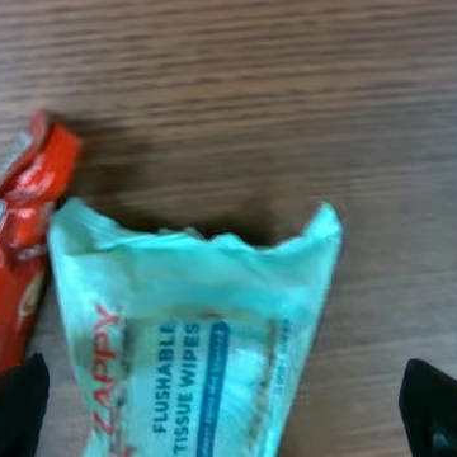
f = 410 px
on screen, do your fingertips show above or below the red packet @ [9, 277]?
Below.
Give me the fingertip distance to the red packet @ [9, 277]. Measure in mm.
Around 61 millimeters.
